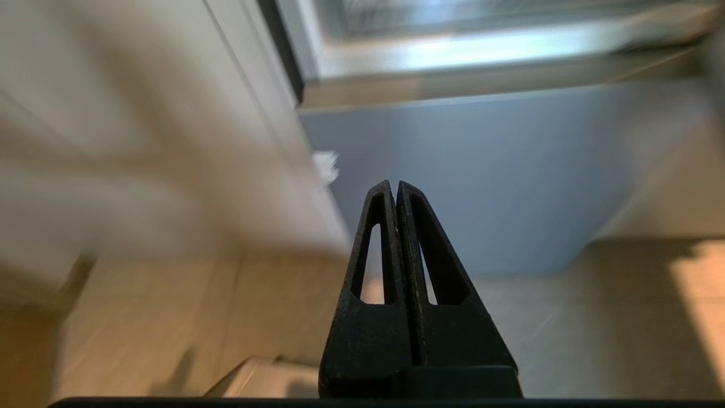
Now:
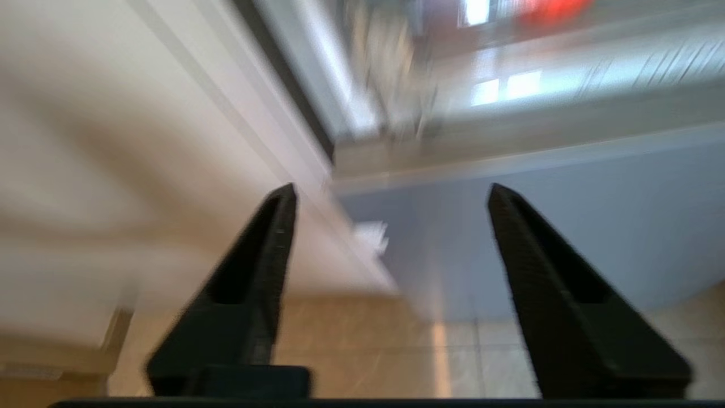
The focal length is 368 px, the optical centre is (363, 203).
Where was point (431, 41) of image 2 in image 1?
[377, 16]
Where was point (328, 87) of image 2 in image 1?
[304, 40]
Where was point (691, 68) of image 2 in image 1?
[538, 55]
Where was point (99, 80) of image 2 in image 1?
[135, 13]
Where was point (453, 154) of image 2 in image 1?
[386, 97]
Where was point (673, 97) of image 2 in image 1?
[526, 72]
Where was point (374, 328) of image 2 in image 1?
[324, 282]
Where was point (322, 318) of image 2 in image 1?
[277, 272]
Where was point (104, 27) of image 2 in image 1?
out of view
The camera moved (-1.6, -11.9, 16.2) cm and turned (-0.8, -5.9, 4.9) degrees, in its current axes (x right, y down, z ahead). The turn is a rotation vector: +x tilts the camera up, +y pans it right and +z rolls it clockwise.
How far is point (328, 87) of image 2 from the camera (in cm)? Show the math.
In image 1: (304, 40)
Lens distortion: small
Corrected for the turn = (304, 40) rotated by (0.8, 5.9, -4.9) degrees = (328, 40)
Disparity in y = 40 - 87 = -47 px
Pixels from centre = 40 - 203 = -163 px
Depth = (focal length * move down - pixels from centre * move ahead) / disparity = (368 * (-11.9) - (-163) * 16.2) / (-47) = (-4379.2 - (-2640.6)) / (-47) = -1738.6 / (-47) = 37.0 cm
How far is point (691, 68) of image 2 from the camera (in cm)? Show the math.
In image 1: (538, 55)
Lens distortion: small
Corrected for the turn = (538, 55) rotated by (0.8, 5.9, -4.9) degrees = (574, 24)
Disparity in x = 574 - 691 = -117 px
Pixels from centre = 574 - 363 = 211 px
Depth = (focal length * move right - pixels from centre * move ahead) / disparity = (368 * (-1.6) - 211 * 16.2) / (-117) = (-588.8 - 3418.2) / (-117) = -4007 / (-117) = 34.2 cm
